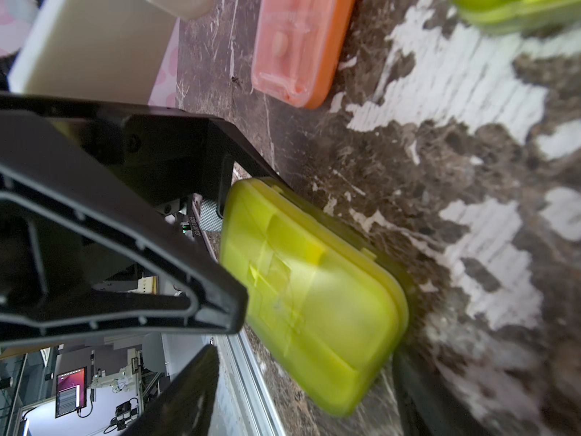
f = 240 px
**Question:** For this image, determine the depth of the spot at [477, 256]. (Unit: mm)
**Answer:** 72 mm from the camera.

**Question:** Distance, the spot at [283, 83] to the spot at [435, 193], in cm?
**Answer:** 8.7 cm or so.

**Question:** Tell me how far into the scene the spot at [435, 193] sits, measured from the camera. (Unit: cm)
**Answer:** Close to 8.1 cm.

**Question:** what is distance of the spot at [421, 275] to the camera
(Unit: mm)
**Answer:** The depth is 87 mm.

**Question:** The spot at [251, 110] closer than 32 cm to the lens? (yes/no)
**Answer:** Yes.

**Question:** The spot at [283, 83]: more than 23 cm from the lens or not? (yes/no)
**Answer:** No.

